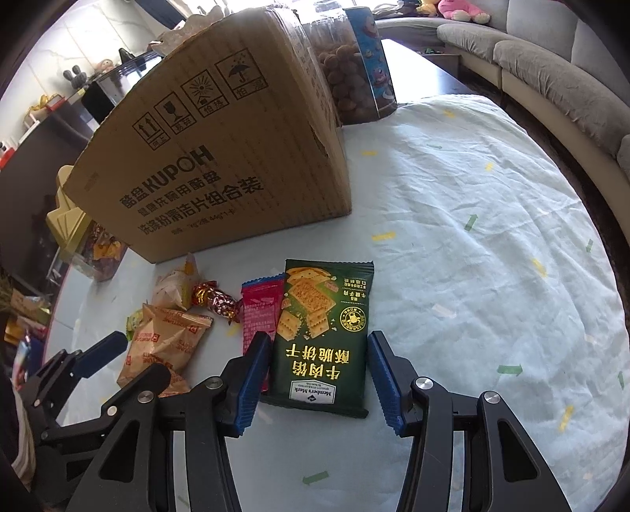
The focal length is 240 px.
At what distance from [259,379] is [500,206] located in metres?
0.18

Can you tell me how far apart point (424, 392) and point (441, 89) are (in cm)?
37.9

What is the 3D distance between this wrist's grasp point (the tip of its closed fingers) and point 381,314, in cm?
3.6

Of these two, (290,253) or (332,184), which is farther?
(290,253)

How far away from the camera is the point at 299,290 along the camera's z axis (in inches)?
5.04

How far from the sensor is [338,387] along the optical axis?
10.2 centimetres

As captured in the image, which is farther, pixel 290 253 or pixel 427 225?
pixel 290 253

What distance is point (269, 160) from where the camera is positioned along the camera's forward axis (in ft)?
0.41

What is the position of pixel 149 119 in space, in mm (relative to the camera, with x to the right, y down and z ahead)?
(-92, -83, 88)

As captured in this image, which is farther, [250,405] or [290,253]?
[290,253]

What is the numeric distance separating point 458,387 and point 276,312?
0.11 metres

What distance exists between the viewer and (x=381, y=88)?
200 millimetres

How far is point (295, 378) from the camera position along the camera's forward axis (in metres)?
0.10

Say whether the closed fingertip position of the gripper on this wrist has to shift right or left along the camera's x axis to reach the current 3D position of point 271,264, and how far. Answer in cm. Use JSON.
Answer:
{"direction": "left", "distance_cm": 3.5}

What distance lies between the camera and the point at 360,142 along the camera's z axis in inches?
8.39

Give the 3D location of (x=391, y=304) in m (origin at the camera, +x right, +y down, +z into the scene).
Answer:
(0.041, 0.018, 0.131)

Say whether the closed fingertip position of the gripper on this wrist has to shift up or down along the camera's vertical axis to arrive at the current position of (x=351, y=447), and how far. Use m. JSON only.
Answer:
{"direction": "down", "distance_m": 0.053}

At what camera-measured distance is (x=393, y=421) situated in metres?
0.07

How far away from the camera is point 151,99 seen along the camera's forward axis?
0.257 ft

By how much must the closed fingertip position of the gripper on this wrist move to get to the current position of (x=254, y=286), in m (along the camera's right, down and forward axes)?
(-0.043, -0.026, 0.026)

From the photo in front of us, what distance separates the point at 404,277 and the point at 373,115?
197mm

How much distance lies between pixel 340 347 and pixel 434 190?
0.429ft

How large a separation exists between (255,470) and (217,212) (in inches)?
6.95

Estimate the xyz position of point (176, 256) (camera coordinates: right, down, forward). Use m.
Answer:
(-0.148, -0.015, 0.223)

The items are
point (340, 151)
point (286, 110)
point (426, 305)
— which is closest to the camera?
point (286, 110)

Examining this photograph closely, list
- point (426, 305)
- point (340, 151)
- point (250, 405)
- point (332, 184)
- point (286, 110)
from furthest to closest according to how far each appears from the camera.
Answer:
1. point (340, 151)
2. point (332, 184)
3. point (426, 305)
4. point (286, 110)
5. point (250, 405)

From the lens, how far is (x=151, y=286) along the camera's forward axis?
0.22 m
